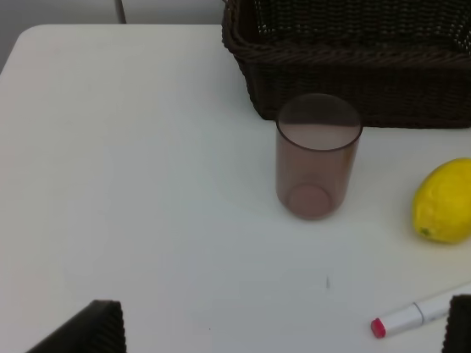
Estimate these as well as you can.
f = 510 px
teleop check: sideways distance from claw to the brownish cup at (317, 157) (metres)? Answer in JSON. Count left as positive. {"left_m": -0.033}
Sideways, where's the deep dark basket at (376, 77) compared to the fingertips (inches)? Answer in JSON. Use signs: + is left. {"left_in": -3.7}
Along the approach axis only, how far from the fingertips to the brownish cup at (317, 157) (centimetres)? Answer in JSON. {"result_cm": 25.8}
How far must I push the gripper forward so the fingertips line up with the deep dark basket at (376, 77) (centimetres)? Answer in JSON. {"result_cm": 36.9}
